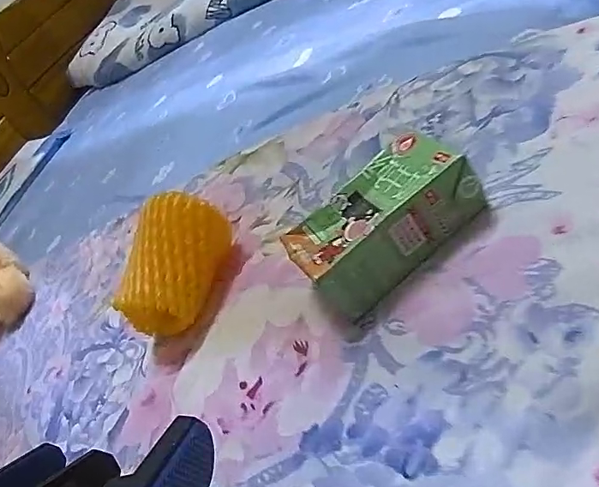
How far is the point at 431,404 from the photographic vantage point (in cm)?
18.1

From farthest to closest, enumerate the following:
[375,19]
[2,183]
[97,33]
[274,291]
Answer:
1. [97,33]
2. [2,183]
3. [375,19]
4. [274,291]

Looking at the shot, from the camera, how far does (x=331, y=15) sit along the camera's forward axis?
78.5 centimetres

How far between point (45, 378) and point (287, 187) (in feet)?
0.868

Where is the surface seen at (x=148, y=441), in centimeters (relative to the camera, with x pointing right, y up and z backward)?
(-8.6, -10.4, -26.6)

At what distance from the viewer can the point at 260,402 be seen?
235 millimetres

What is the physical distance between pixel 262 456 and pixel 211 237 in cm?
14.0

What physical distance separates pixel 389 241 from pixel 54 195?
1118 mm

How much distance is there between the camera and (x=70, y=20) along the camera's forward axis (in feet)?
6.507

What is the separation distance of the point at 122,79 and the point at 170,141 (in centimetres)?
109.1

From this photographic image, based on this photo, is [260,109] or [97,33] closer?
[260,109]

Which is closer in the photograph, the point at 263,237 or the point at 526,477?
the point at 526,477

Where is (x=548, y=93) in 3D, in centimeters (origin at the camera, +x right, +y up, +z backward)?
(13.1, 8.4, -25.6)

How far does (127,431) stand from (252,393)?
0.323ft

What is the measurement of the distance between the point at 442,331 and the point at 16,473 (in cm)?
22.5

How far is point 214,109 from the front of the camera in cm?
76.6

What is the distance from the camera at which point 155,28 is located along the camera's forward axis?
1502 millimetres

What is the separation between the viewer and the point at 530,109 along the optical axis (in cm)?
25.6

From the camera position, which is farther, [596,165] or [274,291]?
[274,291]

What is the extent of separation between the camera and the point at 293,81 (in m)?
0.635

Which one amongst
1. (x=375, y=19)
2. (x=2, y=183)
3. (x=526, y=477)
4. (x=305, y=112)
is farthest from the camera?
(x=2, y=183)

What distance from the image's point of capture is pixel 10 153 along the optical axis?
1847 mm

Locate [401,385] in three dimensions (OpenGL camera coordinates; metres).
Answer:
(0.038, -0.054, -0.194)
